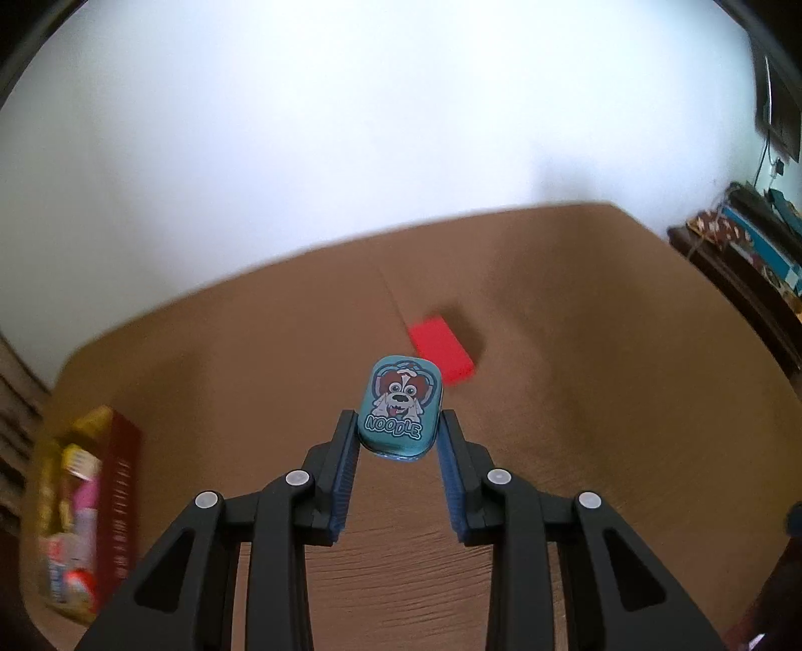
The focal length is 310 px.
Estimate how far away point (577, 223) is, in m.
0.344
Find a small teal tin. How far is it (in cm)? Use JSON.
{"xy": [402, 407], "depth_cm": 11.0}
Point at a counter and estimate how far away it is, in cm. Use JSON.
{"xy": [577, 401], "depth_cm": 18.5}
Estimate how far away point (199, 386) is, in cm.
25.2
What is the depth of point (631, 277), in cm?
26.1
